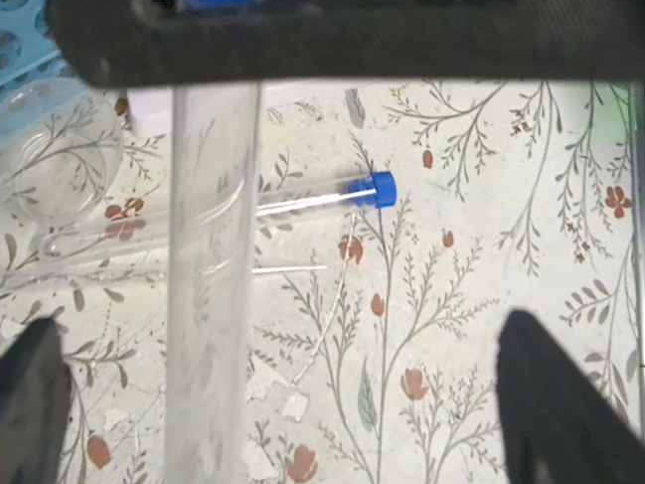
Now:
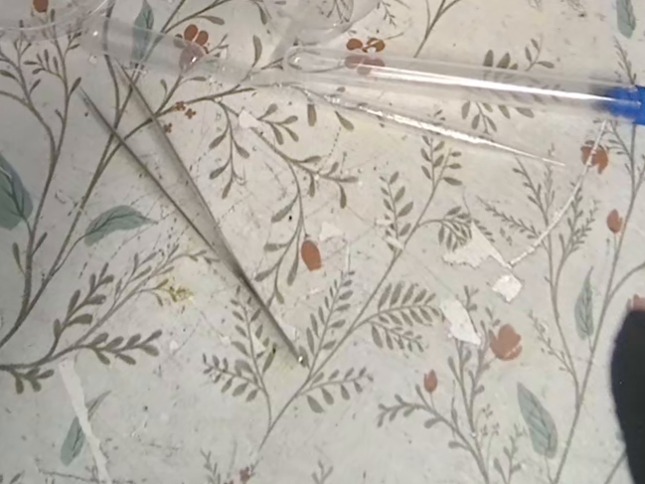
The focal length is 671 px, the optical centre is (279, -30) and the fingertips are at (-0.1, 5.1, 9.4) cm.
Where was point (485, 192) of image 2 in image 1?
[260, 319]
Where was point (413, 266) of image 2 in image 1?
[203, 422]
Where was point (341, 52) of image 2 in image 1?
[100, 223]
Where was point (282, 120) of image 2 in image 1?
[49, 315]
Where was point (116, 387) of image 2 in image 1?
out of view
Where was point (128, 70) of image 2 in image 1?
out of view
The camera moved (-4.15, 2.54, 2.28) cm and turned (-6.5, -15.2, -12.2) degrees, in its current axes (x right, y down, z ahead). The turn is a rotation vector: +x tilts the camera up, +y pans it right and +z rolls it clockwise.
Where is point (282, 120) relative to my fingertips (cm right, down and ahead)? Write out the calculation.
Match in image 1: (49, 315)
Lens distortion: small
With the camera's turn undone = (49, 315) rotated by (6.5, 15.2, 12.2) degrees = (188, 174)
Shift in x = 188 − 282 = -94 px
Pixels from centre = 188 − 279 = -91 px
Depth = (focal length × move right − pixels from centre × move ahead) / shift = (671 × (-4.15) − (-91) × 2.28) / (-94) = (-2784.65 − (-207.48)) / (-94) = -2577.17 / (-94) = 27.4 cm
Right of the camera ≈ 0.1 cm
Down from the camera ≈ 5.7 cm
From the fingertips = (right, down, depth) − fingertips = (0.1, 5.7, 27.4) − (-0.1, 5.1, 9.4) = (0.2, 0.6, 18.0) cm
If I closed now, would that point be between the fingertips? no
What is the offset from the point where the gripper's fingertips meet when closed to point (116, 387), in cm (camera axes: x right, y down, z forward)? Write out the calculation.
Match in image 1: out of view, so can't triangulate
Depth by eye ≈ 24.4 cm
Right of the camera ≈ -5.9 cm
Down from the camera ≈ 14.2 cm
From the fingertips = (right, down, depth) − fingertips = (-5.9, 14.2, 24.4) − (-0.1, 5.1, 9.4) = (-5.8, 9.1, 15.0) cm
If I closed now, would that point be between the fingertips? no
